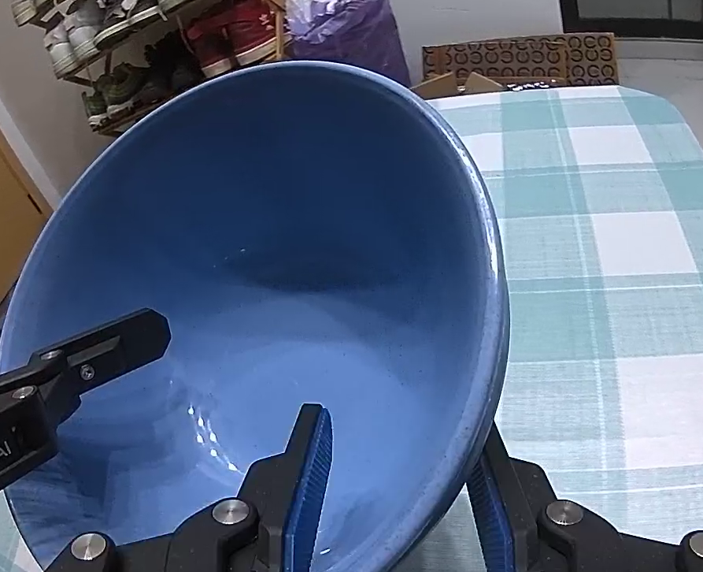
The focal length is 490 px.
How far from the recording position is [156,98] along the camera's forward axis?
1137mm

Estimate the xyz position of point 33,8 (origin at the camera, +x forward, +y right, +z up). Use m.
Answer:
(0.965, -0.905, 0.774)

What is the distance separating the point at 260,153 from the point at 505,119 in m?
0.421

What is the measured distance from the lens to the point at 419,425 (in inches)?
5.34

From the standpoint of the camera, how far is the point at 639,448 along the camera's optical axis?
226 millimetres

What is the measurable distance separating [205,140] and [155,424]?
0.113 metres

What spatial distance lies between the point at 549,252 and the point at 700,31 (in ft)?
5.932

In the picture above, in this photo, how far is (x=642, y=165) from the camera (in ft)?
1.277

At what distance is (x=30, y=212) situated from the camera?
1862 mm

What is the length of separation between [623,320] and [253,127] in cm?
26.1

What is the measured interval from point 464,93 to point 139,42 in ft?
3.110

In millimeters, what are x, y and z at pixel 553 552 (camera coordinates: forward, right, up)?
(65, 32, -43)

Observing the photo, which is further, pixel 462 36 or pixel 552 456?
pixel 462 36

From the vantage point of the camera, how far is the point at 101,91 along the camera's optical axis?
1.191 meters

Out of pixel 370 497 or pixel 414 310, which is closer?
pixel 370 497

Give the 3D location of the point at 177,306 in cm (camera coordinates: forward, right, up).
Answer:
(19.6, -7.4, -0.8)

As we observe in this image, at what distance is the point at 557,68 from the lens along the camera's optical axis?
40.45 inches

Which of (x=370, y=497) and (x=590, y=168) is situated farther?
(x=590, y=168)

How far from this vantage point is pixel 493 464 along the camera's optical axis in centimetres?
8.8

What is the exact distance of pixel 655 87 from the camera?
1321 mm

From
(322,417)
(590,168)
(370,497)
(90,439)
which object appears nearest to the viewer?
(322,417)

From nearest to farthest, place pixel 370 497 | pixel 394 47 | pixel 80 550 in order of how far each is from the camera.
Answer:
1. pixel 80 550
2. pixel 370 497
3. pixel 394 47

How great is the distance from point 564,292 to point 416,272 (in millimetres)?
211
